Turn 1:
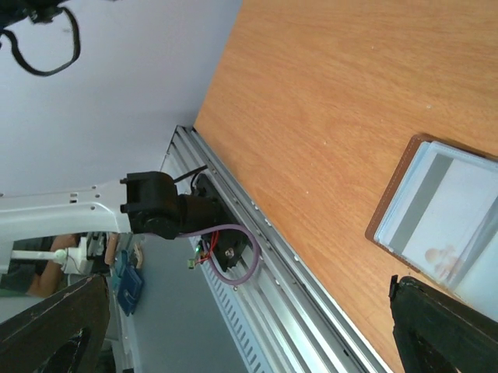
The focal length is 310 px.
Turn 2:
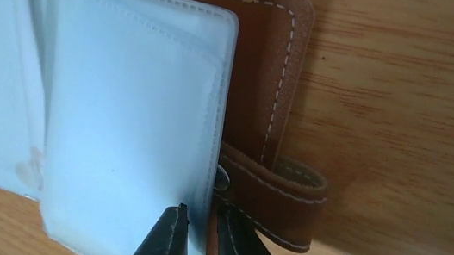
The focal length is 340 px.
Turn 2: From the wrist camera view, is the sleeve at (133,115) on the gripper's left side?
yes
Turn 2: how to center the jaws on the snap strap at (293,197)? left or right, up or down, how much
About 0.8 in right and 0.7 in up.
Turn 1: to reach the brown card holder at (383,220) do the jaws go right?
yes
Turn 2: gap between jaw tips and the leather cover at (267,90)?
The gap is 1.7 in.
